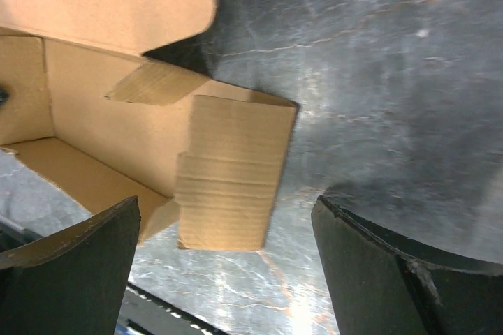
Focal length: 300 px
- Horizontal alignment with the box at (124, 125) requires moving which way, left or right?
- Left.
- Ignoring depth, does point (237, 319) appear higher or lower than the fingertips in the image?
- Lower.
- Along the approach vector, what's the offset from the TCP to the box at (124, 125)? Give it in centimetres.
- 8.1 centimetres.
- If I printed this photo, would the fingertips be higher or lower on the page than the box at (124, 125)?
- Lower.
